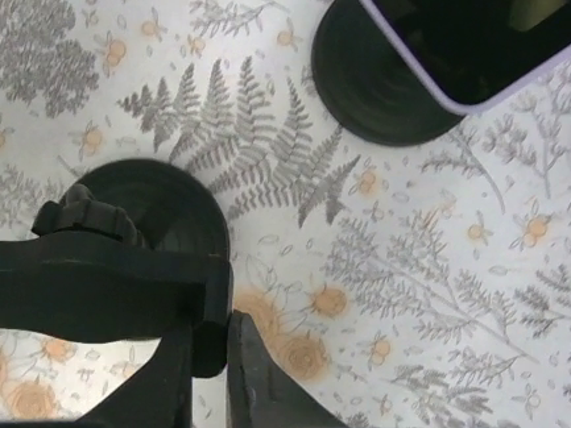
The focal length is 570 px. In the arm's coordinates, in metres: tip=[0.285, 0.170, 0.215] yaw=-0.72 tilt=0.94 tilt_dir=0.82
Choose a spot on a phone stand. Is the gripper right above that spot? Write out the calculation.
Phone stand: at (73, 283)
Where the gripper would land: (204, 306)
Offset right in the picture ≈ -0.035 m
Offset up in the picture ≈ 0.012 m
Picture right, in the arm's axes = (cos(yaw), sin(yaw)) = (cos(-0.72), sin(-0.72)) = (0.752, -0.659)
Picture up, in the arm's axes = (-sin(yaw), cos(yaw)) = (0.659, 0.752)
Move = offset right × picture right + offset up × picture up = -0.035 × (0.752, -0.659) + 0.012 × (0.659, 0.752) = (-0.018, 0.032) m
Target = tip + move = (0.285, 0.170) + (-0.018, 0.032) = (0.267, 0.202) m
Distance to move = √((-0.018)² + 0.032²) = 0.037 m
Lined up (within 0.02 m)? 0.037 ≥ 0.02, so no
